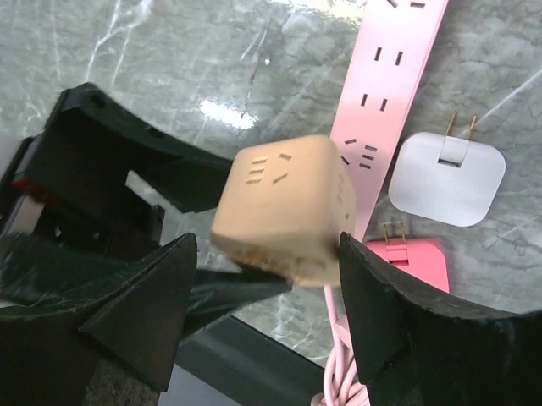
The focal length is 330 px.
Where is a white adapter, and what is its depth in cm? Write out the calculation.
Location: (446, 178)
Edge pixels: (399, 152), (501, 181)
Size in pixels = sqrt((501 - 399)^2 + (181 - 152)^2) = 106 px
True size: about 6.5 cm
Depth = focal length * true size / size in pixels = 330 * 6.5 / 106 = 20.2 cm
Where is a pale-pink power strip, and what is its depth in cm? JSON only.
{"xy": [385, 93], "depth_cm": 20.7}
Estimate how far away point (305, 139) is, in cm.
16.5
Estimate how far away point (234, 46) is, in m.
0.26
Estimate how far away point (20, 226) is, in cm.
13.5
